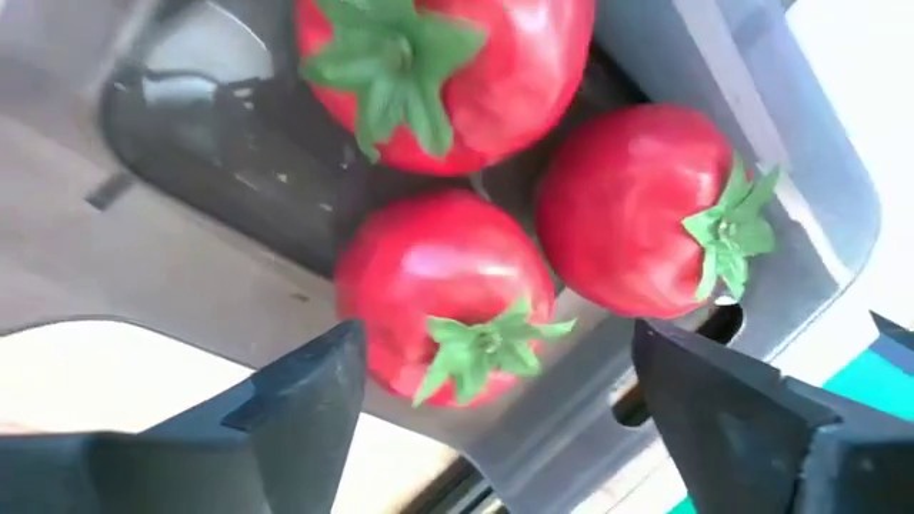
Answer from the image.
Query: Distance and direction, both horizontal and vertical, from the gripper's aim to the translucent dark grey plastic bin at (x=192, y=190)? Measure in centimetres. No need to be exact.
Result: Go 10 cm to the left and 2 cm up.
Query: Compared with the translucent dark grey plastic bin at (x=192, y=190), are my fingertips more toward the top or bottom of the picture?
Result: The fingertips are closer to the bottom edge than the translucent dark grey plastic bin at (x=192, y=190).
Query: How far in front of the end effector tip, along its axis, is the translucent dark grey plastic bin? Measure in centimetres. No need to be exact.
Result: Approximately 5 cm.
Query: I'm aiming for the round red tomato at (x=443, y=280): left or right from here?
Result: Should be left.
